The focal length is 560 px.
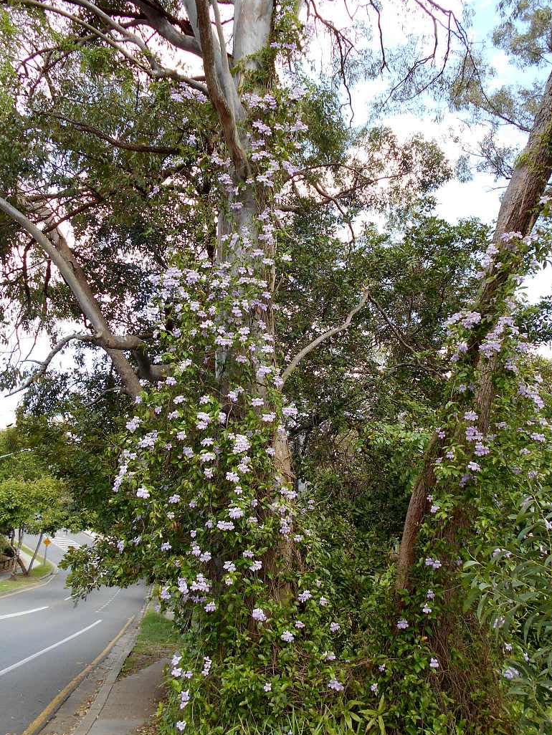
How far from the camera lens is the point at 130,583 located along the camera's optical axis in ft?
20.1

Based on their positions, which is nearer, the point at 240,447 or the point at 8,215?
the point at 240,447

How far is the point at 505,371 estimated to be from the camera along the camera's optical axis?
168 inches

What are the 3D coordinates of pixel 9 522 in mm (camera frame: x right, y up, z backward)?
(-13536, -7891, -28470)

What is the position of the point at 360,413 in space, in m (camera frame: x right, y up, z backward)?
(1.15, -0.62, -7.52)

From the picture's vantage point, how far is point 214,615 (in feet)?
14.0

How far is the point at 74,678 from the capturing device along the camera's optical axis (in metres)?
9.32

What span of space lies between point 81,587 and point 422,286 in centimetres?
598

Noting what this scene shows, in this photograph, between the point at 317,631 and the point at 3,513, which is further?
the point at 3,513

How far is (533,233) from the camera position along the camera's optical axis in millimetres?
4190

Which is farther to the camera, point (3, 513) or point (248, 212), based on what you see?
point (3, 513)

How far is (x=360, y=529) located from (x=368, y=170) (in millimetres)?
6338

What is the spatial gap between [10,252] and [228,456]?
6335 millimetres

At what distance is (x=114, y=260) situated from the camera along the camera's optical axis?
949 centimetres

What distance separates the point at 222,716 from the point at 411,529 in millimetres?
2002

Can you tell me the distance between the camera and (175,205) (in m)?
8.52

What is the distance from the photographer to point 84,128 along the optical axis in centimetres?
757

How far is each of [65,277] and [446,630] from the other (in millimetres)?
5834

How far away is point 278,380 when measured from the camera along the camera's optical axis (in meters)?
4.89

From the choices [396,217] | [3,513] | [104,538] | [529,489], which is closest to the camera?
[529,489]

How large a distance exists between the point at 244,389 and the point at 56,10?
5463 mm

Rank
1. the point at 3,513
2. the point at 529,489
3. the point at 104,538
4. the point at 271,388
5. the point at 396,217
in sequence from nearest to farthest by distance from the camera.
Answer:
1. the point at 529,489
2. the point at 271,388
3. the point at 104,538
4. the point at 396,217
5. the point at 3,513

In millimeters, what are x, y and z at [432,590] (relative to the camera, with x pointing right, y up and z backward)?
(1175, -1675, -4155)
